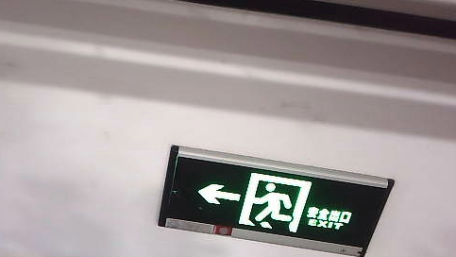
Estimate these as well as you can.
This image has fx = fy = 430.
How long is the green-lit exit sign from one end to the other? 38.4 centimeters
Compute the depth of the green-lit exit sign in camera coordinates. 75.5 centimeters
